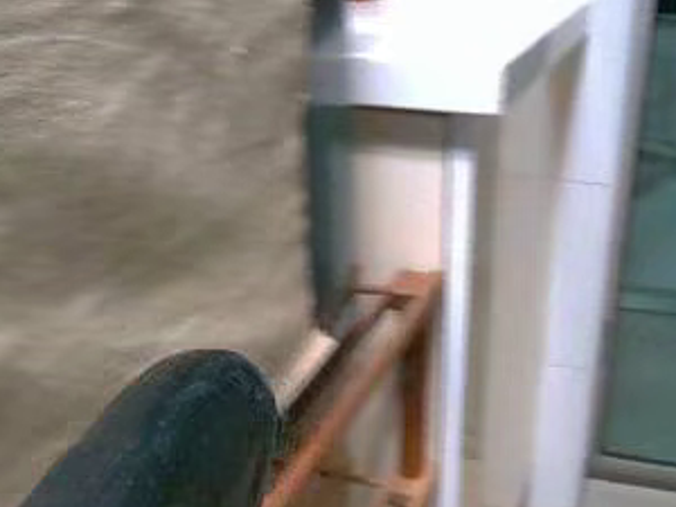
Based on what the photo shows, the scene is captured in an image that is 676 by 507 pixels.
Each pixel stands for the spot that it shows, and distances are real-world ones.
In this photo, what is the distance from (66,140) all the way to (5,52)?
3.3 centimetres

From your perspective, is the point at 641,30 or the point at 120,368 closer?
the point at 120,368

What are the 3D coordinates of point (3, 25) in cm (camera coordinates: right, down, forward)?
(-9.1, -6.2, 27.2)

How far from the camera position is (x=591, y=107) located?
3.263 ft

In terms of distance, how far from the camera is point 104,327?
318mm

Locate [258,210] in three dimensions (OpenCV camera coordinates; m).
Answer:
(-0.034, -0.019, 0.418)

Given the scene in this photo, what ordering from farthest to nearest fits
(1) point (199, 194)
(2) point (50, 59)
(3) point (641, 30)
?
(3) point (641, 30) → (1) point (199, 194) → (2) point (50, 59)

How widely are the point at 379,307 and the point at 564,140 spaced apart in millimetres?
432

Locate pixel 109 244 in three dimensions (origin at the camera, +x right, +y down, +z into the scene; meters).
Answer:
(-0.075, -0.002, 0.319)

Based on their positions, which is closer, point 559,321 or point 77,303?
point 77,303

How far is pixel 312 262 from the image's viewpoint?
48.9cm

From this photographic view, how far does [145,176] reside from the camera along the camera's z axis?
1.098 ft

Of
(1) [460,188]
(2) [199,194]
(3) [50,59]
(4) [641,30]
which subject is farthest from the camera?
(4) [641,30]

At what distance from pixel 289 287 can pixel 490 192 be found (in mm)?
287

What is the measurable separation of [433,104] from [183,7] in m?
0.296

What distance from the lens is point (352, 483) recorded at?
652 mm

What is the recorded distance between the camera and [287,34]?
0.434m

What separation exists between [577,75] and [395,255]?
0.415m

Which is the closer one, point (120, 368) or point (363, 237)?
point (120, 368)

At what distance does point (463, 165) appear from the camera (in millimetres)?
652

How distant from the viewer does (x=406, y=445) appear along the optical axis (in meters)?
0.711

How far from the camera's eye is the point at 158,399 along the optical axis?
0.277 feet
